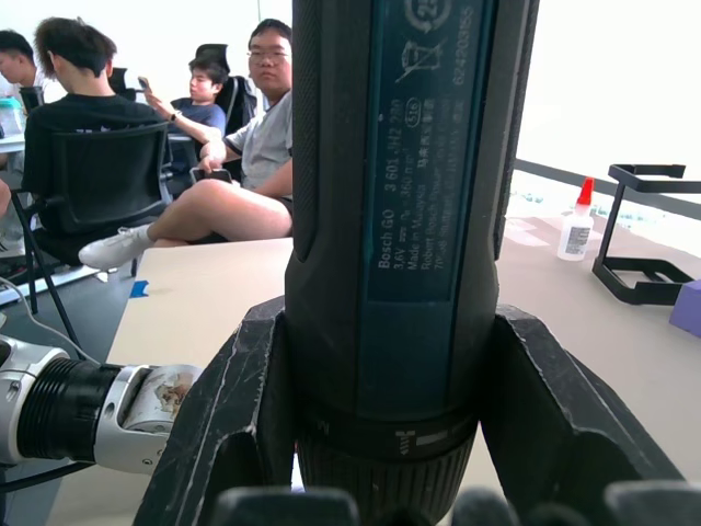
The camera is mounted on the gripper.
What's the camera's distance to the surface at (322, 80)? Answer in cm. 5.8 centimetres
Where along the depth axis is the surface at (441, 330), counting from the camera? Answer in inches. 2.6 inches
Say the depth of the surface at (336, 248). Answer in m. 0.062 metres
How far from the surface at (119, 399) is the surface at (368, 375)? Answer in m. 0.233 metres
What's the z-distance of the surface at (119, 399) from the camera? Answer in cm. 24.5 centimetres
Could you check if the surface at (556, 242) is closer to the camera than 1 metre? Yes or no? yes
